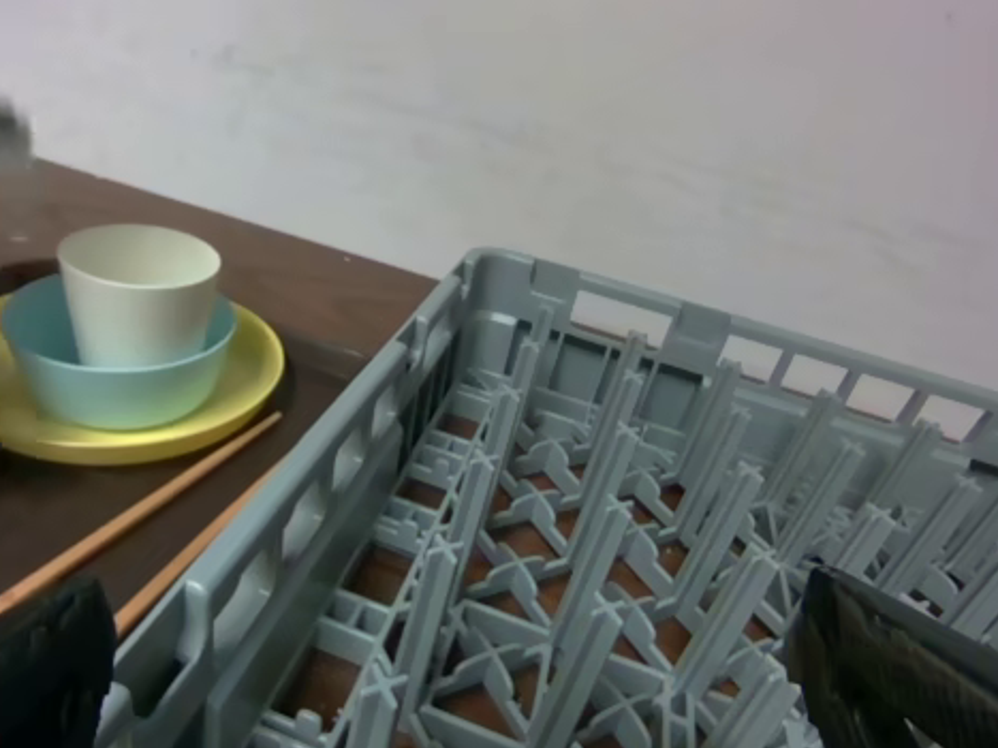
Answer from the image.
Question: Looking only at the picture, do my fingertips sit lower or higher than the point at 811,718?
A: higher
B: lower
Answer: A

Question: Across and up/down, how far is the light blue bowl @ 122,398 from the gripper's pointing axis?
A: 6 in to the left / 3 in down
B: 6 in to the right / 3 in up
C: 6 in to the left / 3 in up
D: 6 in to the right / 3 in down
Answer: A

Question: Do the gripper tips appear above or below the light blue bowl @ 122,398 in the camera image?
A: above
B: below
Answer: B

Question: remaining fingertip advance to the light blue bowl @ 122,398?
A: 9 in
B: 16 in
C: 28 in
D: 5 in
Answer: A

